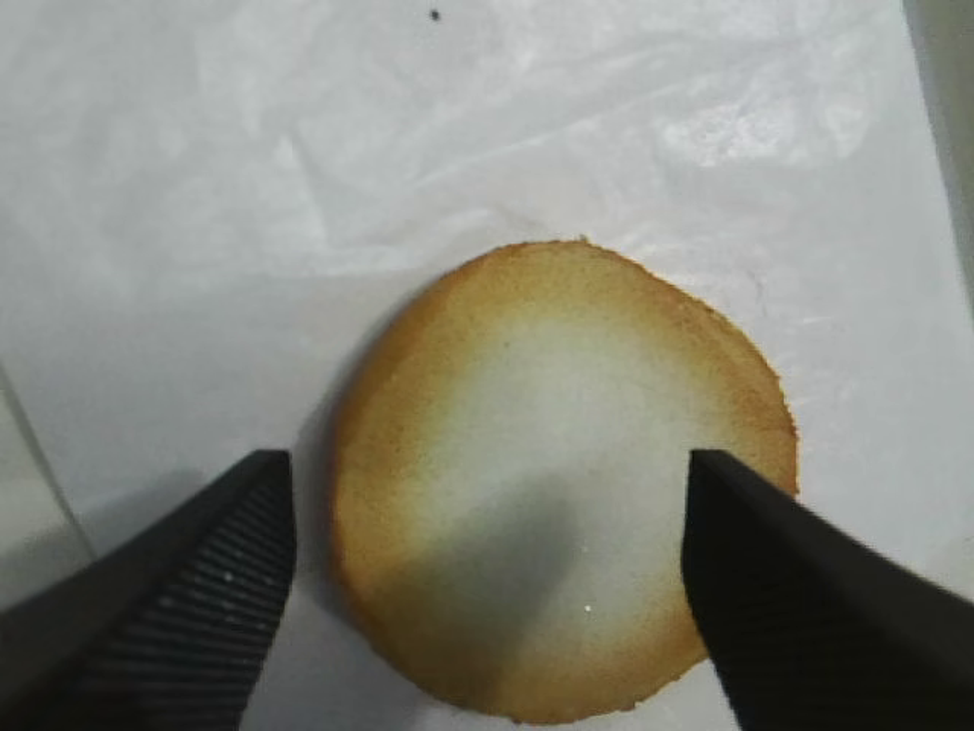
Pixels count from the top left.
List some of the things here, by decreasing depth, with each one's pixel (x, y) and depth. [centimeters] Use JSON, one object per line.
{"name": "round golden brown cookie", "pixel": [512, 453], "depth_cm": 14.5}
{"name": "white parchment paper", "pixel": [209, 209], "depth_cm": 14.3}

